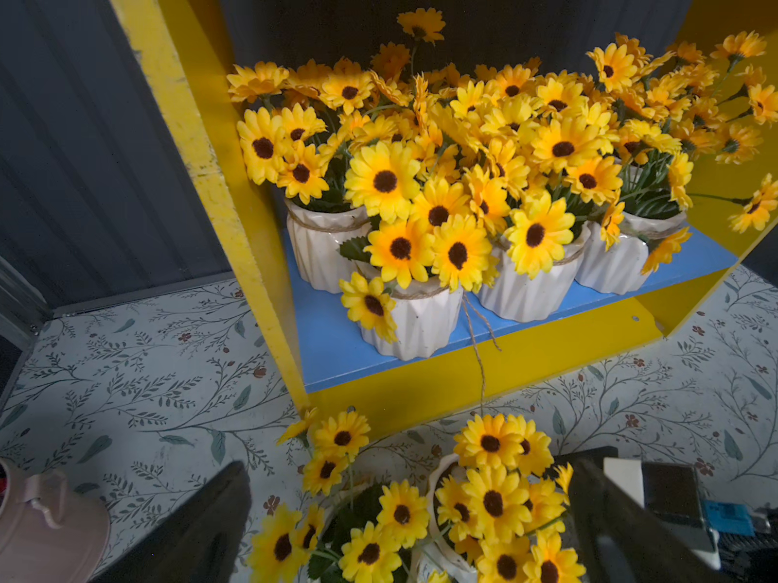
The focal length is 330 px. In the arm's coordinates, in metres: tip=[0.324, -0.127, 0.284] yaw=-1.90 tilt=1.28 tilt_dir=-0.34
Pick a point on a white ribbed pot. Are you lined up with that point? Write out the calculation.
White ribbed pot: pixel (318, 231)
Going straight down, the gripper lands at: (400, 567)
Gap right in the image ≈ -0.072 m
Gap up in the image ≈ 0.193 m
Image right, in the arm's axes = (cos(yaw), sin(yaw)) = (cos(-1.90), sin(-1.90)) = (-0.323, -0.946)
Image up, in the arm's axes = (-sin(yaw), cos(yaw)) = (0.946, -0.323)
Move = gap right · image right + gap up · image up = -0.072 · (-0.323, -0.946) + 0.193 · (0.946, -0.323) = (0.206, 0.006) m
New position = tip + move = (0.324, -0.127) + (0.206, 0.006) = (0.530, -0.121) m
Distance to move = √(0.206² + 0.006²) = 0.206 m
Lined up (within 0.02 m)? 0.206 ≥ 0.02, so no
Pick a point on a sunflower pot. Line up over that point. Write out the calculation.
Sunflower pot: pixel (610, 270)
Going straight down, the gripper lands at: (400, 567)
Gap right in the image ≈ 0.192 m
Gap up in the image ≈ 0.201 m
Image right, in the arm's axes = (cos(yaw), sin(yaw)) = (cos(-1.90), sin(-1.90)) = (-0.323, -0.946)
Image up, in the arm's axes = (-sin(yaw), cos(yaw)) = (0.946, -0.323)
Move = gap right · image right + gap up · image up = 0.192 · (-0.323, -0.946) + 0.201 · (0.946, -0.323) = (0.128, -0.247) m
New position = tip + move = (0.324, -0.127) + (0.128, -0.247) = (0.452, -0.374) m
Distance to move = √(0.128² + (-0.247)²) = 0.278 m
Lined up before moving (within 0.02 m)? 0.278 ≥ 0.02, so no
